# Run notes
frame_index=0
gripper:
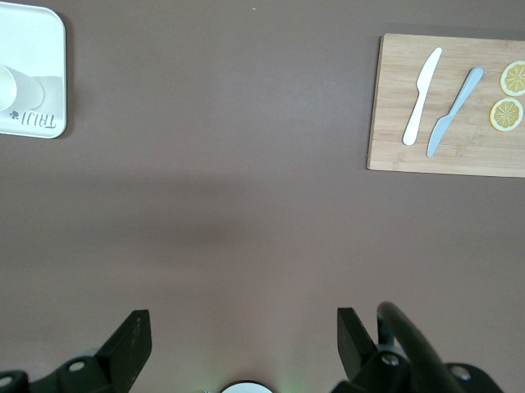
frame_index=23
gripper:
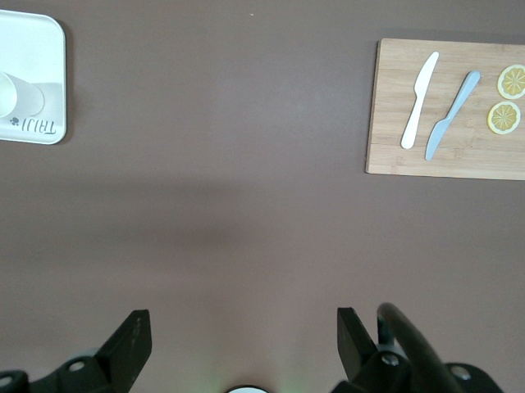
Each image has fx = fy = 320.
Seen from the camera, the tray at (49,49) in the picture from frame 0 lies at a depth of 55.3 centimetres.
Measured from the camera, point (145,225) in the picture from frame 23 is 61.8 centimetres away.
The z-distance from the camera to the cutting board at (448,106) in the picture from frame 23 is 57.2 centimetres.
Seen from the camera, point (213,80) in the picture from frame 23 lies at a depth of 57.2 centimetres.
